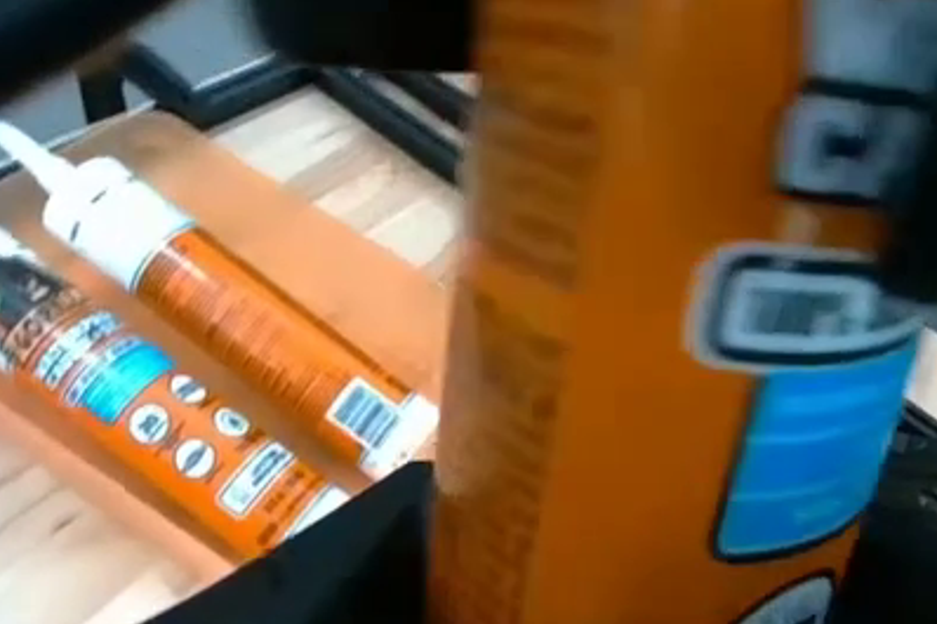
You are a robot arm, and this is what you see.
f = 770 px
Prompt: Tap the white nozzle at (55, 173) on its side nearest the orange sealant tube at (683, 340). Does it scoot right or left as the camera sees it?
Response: left

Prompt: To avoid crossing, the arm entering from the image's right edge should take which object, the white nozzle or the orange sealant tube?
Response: the orange sealant tube

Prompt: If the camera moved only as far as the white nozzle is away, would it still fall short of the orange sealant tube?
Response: no

